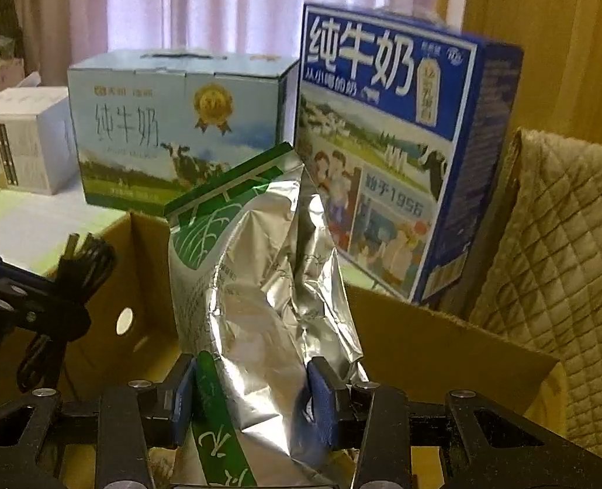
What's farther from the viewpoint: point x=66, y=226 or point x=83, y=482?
point x=66, y=226
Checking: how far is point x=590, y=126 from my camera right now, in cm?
42.7 cm
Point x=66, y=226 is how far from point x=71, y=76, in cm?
19.9 cm
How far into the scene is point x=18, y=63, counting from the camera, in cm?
119.2 cm
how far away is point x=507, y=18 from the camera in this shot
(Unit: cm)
40.4 cm
